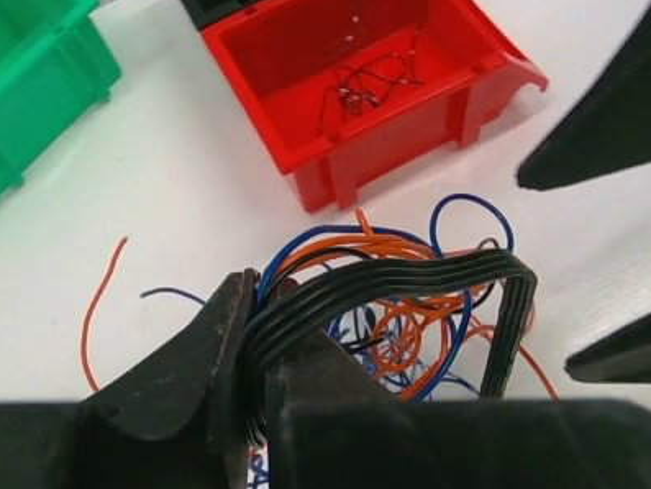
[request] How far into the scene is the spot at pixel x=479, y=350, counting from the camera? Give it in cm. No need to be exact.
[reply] Approx. 37 cm.
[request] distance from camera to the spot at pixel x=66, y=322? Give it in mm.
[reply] Approx. 405 mm.
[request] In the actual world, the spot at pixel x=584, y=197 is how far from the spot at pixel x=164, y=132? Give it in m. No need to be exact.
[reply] Approx. 0.28 m.
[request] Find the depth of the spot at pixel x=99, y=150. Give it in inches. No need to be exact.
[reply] Approx. 18 in.
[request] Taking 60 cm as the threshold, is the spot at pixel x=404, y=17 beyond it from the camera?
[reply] No.
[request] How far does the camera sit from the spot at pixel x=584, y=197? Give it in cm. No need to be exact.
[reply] Approx. 40 cm.
